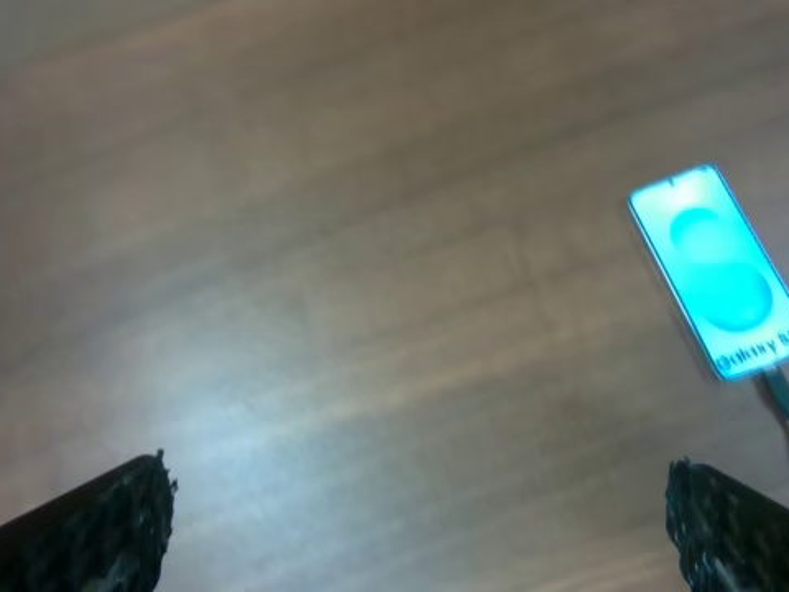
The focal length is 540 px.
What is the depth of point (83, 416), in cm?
38.6
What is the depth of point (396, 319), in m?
0.39
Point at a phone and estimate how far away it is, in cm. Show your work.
Pixel: (748, 323)
Edge pixels: (669, 178), (772, 367)
Size in pixels = sqrt((772 - 669)**2 + (367 - 178)**2) = 215 px
True size ~ 14.7 cm
Depth = focal length * true size / size in pixels = 540 * 14.7 / 215 = 36.9 cm
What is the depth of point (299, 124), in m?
0.43
